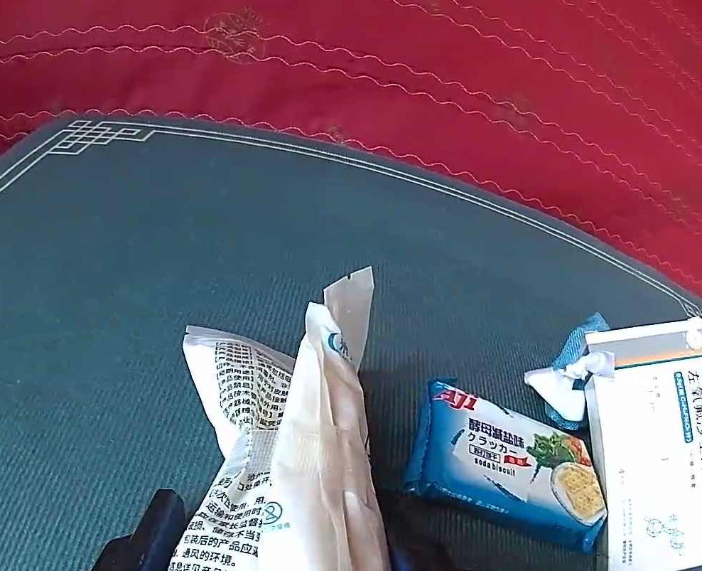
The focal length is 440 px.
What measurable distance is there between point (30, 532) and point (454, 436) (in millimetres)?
144

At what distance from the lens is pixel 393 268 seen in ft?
0.81

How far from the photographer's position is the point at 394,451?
154 mm

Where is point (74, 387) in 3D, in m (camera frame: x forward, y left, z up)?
(0.135, 0.101, -0.034)

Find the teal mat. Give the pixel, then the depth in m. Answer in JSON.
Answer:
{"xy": [27, 346], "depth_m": 0.141}

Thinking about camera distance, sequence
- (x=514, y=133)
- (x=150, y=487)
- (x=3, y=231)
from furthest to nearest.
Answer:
(x=514, y=133)
(x=3, y=231)
(x=150, y=487)

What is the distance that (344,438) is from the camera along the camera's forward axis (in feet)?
0.33

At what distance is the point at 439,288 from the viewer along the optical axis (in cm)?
24.6

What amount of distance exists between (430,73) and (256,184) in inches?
10.98

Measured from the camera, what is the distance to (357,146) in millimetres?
468

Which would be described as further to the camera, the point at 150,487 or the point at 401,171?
the point at 401,171

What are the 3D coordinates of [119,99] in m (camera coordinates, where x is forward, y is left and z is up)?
(0.407, 0.237, 0.220)

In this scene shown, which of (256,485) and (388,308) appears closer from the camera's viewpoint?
(256,485)

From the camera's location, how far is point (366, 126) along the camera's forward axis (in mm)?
461

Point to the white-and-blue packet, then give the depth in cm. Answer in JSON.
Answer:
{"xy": [311, 525], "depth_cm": 7.7}

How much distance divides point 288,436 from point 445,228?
238mm

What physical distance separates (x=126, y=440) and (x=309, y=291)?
0.11m

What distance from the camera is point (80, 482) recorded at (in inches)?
4.28

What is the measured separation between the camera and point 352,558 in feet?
0.26
